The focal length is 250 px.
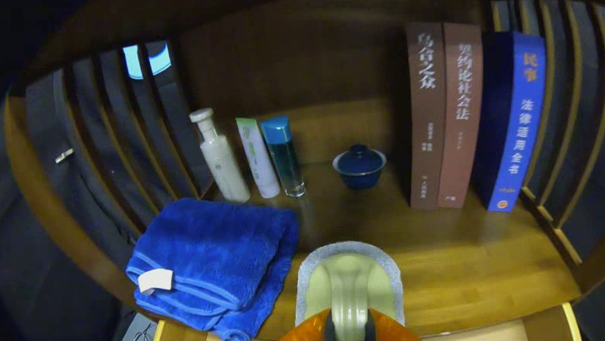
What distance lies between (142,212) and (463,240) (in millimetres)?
414

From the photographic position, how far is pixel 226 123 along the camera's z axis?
0.46 meters

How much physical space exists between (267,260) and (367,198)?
0.600 feet

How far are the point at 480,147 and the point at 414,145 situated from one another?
0.11 metres

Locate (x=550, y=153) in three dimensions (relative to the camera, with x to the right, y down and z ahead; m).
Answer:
(0.293, -0.043, 0.200)

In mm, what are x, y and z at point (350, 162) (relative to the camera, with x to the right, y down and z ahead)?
(67, -14, 356)

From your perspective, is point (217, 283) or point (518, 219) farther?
point (518, 219)

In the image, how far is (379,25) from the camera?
31.8 centimetres

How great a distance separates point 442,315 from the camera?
0.17m

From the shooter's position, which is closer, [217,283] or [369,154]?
[217,283]

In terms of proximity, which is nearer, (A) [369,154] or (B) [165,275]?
(B) [165,275]

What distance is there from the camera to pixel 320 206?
0.36m

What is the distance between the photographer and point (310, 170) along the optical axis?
18.10 inches

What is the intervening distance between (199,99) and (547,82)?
53.2 cm

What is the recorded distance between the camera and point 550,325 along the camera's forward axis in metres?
0.12

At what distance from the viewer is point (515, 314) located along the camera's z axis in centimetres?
13.5

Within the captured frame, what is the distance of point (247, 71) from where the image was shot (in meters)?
0.39

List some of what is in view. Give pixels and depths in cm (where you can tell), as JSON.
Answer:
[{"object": "folded blue towel", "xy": [211, 259], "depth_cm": 23.1}, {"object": "wooden countertop", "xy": [471, 263], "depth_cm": 20.8}, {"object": "pale green scrubbing brush", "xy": [347, 286]}, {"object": "small blue lidded cup", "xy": [359, 166], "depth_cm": 34.5}]
